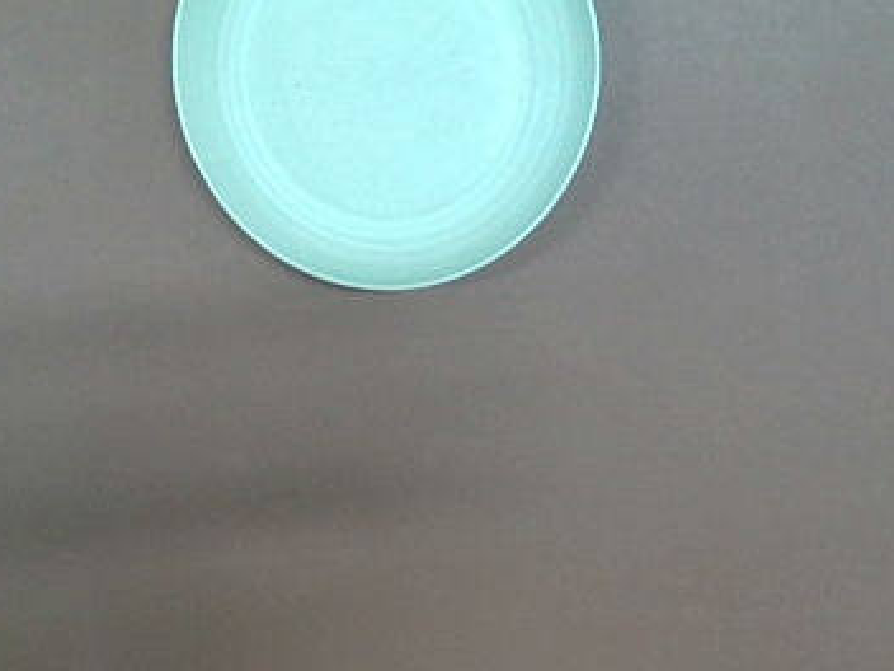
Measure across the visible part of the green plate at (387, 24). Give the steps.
Physical size ~ 22.3 cm
Edge pixels: (173, 73), (598, 73)
Size in pixels = 598 - 173 = 425 px
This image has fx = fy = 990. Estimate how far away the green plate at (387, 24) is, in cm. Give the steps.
Distance = focal length * physical size / size in pixels = 990 * 22.3 / 425 = 51.9 cm
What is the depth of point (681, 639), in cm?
64.1
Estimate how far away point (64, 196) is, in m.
0.557
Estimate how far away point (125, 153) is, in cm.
54.9
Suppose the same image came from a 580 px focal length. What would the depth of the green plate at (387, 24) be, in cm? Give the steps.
Distance = focal length * physical size / size in pixels = 580 * 22.3 / 425 = 30.4 cm
